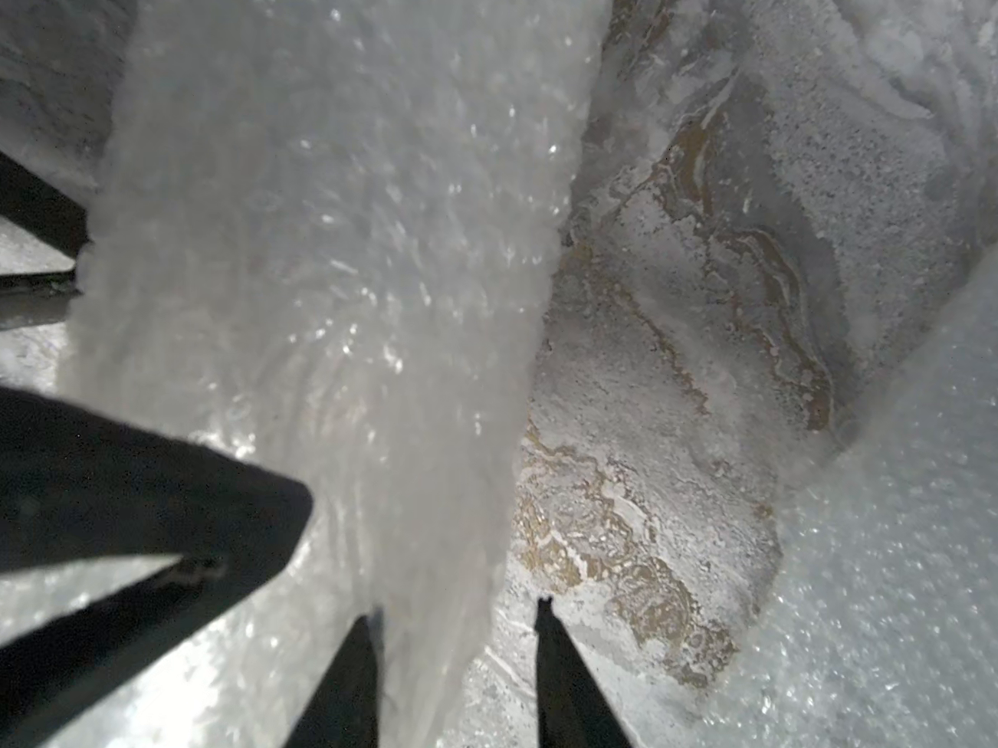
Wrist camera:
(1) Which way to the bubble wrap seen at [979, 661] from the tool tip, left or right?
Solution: right
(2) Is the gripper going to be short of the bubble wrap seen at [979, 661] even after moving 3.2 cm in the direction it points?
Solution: yes
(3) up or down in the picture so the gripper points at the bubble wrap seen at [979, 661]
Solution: down
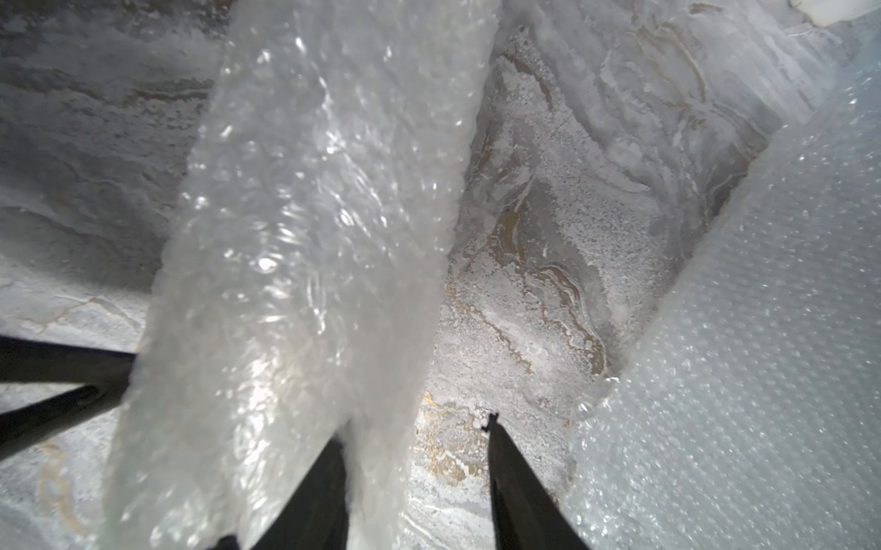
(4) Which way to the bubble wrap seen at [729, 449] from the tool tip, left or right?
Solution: right
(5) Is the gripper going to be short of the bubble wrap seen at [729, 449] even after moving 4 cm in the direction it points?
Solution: yes
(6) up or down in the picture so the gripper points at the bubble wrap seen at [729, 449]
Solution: down
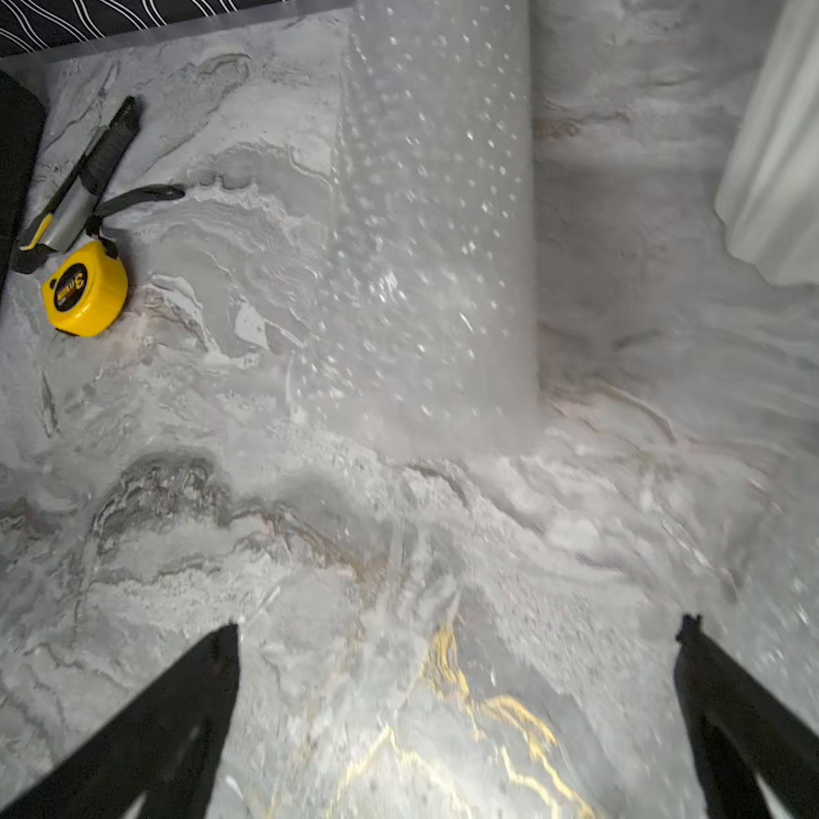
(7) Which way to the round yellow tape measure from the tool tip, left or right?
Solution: left
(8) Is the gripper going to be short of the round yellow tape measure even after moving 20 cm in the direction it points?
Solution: yes
